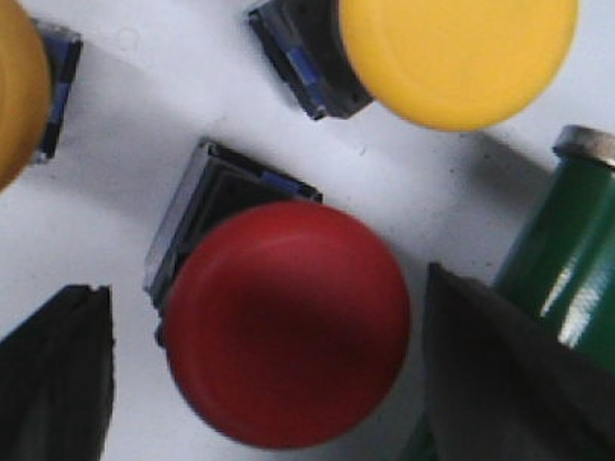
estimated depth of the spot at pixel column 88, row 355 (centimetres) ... 10.3
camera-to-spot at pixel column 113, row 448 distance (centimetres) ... 19.2
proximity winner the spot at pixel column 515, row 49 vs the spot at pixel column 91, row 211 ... spot at pixel column 515, row 49
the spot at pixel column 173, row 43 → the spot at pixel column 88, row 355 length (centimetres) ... 9.5
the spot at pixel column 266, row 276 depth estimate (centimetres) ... 11.3
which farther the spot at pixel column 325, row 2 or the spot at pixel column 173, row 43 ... spot at pixel column 173, row 43
